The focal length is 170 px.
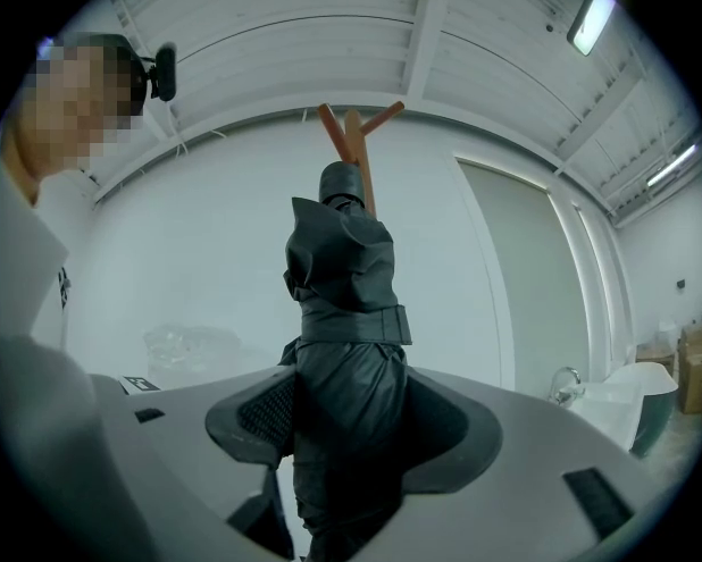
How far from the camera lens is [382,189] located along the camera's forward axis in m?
0.736

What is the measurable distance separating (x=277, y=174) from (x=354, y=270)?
934 millimetres

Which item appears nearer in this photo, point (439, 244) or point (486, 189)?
point (439, 244)

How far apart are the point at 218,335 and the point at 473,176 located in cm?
172.2

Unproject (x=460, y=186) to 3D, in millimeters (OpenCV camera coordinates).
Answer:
(598, -513, 775)

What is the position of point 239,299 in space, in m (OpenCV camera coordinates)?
(-0.422, 0.069, 0.576)

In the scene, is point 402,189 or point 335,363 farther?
point 402,189

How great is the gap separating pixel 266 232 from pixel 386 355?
72.0 centimetres

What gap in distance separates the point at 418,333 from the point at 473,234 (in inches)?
21.04

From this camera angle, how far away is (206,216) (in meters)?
0.678

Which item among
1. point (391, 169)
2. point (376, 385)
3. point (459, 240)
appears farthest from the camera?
point (391, 169)

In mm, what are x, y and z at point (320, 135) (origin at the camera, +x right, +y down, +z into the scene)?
(-182, -893, 858)

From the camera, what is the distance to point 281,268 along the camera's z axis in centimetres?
61.6

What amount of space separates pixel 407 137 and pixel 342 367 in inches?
51.13

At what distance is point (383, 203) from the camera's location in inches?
27.96

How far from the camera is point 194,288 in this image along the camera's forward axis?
0.578m

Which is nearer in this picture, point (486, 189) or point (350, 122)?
point (350, 122)

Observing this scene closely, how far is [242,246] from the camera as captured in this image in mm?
635

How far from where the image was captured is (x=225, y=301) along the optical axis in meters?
0.571

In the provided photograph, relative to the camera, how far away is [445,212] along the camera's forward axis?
714 mm

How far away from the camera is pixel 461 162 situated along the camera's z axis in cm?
107.2

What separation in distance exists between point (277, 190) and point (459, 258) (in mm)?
874

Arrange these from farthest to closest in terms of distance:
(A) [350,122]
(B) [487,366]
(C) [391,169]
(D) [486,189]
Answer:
1. (D) [486,189]
2. (C) [391,169]
3. (B) [487,366]
4. (A) [350,122]
